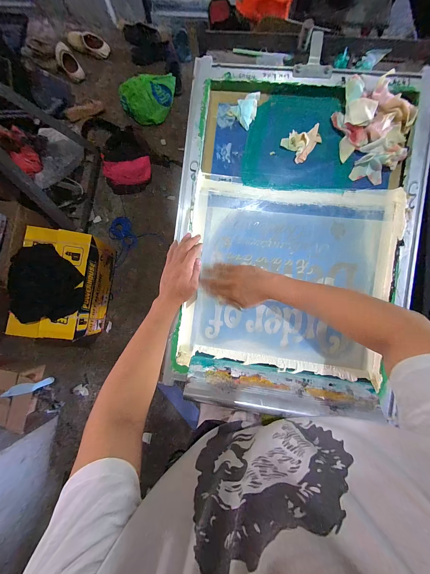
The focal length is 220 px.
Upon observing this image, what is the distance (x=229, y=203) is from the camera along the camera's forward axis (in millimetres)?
526

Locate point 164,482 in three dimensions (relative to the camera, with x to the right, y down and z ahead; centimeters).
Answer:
(-6.8, 26.5, 29.3)

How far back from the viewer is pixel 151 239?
1.61m

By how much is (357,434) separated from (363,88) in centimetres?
66.2

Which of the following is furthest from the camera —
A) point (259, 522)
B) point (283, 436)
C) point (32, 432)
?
point (32, 432)

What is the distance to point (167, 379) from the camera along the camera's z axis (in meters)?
0.51

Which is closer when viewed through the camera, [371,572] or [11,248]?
[371,572]

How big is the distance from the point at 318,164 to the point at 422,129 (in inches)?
8.69

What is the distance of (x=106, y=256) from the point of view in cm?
131.4

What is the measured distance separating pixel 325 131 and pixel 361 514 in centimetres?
65.0

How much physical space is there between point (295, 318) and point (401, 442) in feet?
0.99

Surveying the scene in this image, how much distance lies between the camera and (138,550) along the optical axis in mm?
199

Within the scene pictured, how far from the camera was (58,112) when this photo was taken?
1.52 meters

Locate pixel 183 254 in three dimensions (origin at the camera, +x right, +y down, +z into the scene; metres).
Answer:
(-0.067, -0.069, 0.460)

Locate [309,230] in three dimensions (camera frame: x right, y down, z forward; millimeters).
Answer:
(225, -133, 512)

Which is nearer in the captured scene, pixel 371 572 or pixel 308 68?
pixel 371 572

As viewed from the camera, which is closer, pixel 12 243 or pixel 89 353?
pixel 12 243

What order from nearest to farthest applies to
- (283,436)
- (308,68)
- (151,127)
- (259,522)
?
(259,522)
(283,436)
(308,68)
(151,127)

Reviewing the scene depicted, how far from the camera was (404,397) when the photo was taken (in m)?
0.25

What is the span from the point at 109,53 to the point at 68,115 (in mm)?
780

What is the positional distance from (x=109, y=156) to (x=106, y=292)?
943 millimetres

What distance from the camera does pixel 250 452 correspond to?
343mm

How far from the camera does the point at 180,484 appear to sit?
0.962ft
